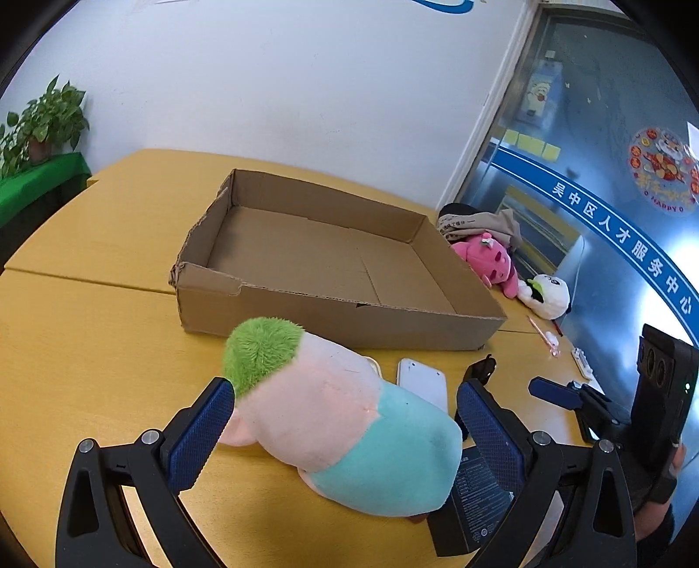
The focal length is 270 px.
[request] From this vantage point, how far off is the white plush at (x=548, y=295) (m)? Reply in plain English.
[reply] Seen from the camera, the white plush at (x=548, y=295) lies at a depth of 0.610 m.
[request] How far away does the surface at (x=271, y=250) sit from the point where this was shot (m)? Reply in plain English.
[reply] In camera coordinates, the surface at (x=271, y=250) has a depth of 0.410 m.
[request] What depth does the camera see the empty cardboard box at (x=331, y=301) at (m)? Reply in plain English.
[reply] The distance between the lens and the empty cardboard box at (x=331, y=301) is 0.244 m.
[request] Quick one: depth of the pink pen at (x=544, y=336) (m)? Reply in plain English.
[reply] The estimated depth of the pink pen at (x=544, y=336) from the camera is 0.554 m.
[request] What distance separates the plush toy at (x=331, y=419) from the camera (m)? Reply in plain English.
[reply] Looking through the camera, the plush toy at (x=331, y=419) is about 0.139 m away.
[request] Distance between the white plush at (x=548, y=295) and the plush toy at (x=331, y=419) please
(in m) Reply in plain English.
[reply] distance from the white plush at (x=548, y=295) to the plush toy at (x=331, y=419) is roughly 0.758 m
